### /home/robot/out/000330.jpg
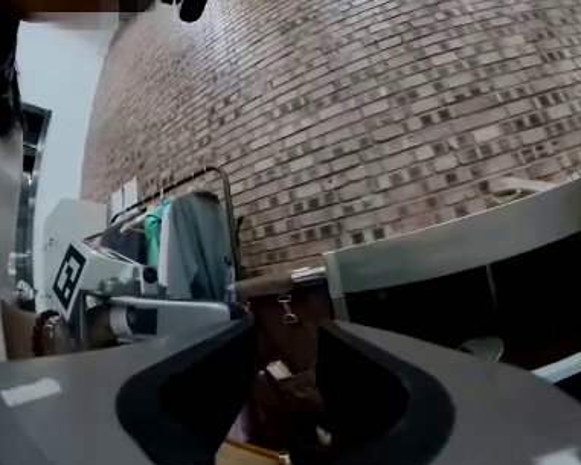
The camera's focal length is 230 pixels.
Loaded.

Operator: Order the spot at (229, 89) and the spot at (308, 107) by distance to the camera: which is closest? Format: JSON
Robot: {"value": "spot at (308, 107)"}
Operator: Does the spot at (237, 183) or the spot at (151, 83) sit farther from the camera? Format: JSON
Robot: {"value": "spot at (151, 83)"}
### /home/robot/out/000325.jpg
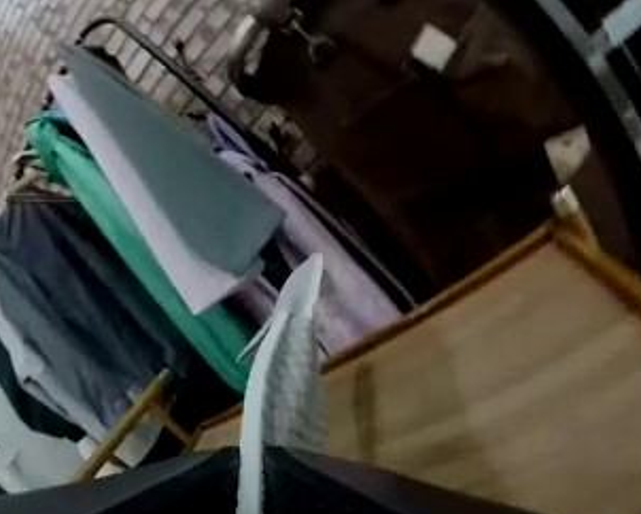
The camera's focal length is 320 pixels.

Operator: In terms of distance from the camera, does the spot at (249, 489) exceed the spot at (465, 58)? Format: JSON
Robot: {"value": false}
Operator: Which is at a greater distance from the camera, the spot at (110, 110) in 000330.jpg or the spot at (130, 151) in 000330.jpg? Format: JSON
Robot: {"value": "spot at (110, 110) in 000330.jpg"}
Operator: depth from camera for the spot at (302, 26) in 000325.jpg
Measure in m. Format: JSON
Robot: {"value_m": 0.333}
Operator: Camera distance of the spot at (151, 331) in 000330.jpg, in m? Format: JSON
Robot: {"value_m": 0.146}
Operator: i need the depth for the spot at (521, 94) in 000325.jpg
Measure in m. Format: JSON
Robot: {"value_m": 0.302}
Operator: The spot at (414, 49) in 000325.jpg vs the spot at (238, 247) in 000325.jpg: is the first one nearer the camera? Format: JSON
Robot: {"value": true}
